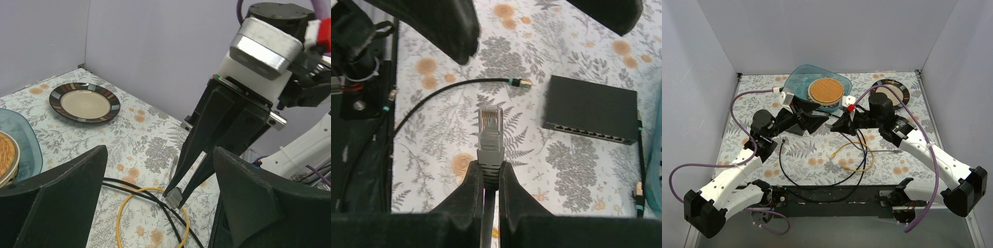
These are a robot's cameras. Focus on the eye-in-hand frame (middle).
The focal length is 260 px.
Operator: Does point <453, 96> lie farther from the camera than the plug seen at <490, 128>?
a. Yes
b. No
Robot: a
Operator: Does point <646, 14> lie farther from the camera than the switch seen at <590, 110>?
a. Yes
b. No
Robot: a
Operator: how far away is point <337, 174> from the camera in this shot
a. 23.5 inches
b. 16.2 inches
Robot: b
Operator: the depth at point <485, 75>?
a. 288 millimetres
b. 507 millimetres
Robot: b
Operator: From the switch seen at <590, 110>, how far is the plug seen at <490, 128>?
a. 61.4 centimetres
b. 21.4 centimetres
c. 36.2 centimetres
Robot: c
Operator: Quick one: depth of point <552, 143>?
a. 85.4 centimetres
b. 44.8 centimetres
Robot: b
